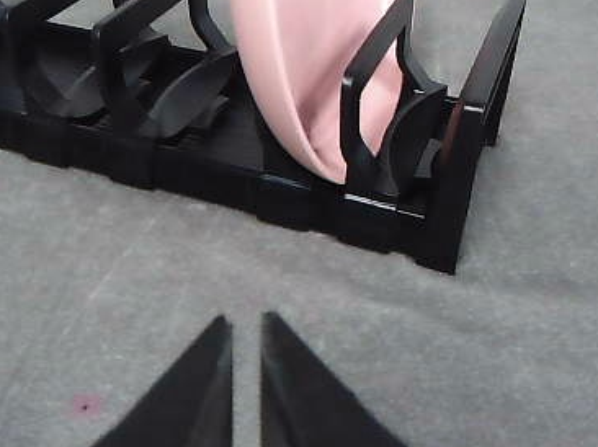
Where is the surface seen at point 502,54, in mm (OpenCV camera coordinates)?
(83, -69, 305)

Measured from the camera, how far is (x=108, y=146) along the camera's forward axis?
34.6cm

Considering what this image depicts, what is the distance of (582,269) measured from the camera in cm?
31.9

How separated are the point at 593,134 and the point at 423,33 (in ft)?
0.480

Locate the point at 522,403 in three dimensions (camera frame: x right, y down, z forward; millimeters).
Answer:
(75, 61, 264)

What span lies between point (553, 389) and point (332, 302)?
3.28 inches

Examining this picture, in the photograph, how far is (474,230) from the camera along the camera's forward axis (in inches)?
13.27

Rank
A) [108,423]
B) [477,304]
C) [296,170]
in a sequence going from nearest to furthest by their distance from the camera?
[108,423]
[477,304]
[296,170]

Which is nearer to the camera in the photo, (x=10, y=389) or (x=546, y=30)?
(x=10, y=389)

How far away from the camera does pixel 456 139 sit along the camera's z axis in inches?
10.97

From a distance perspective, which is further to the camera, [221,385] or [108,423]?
[108,423]

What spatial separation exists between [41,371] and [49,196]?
0.108 m

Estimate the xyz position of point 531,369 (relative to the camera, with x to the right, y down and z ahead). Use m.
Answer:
(0.082, 0.051, 0.276)

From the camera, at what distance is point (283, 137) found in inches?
10.87

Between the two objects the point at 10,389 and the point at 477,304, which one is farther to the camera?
the point at 477,304

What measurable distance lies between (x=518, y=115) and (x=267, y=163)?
168 mm

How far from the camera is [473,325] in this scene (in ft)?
0.956

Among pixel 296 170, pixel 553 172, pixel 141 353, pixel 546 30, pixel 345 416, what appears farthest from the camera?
pixel 546 30

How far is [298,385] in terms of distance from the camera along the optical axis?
10.0 cm

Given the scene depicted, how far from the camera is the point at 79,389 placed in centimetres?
25.9

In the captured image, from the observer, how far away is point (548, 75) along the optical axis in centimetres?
45.8

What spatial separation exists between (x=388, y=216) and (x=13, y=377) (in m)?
0.158

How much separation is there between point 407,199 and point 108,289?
13.3 centimetres
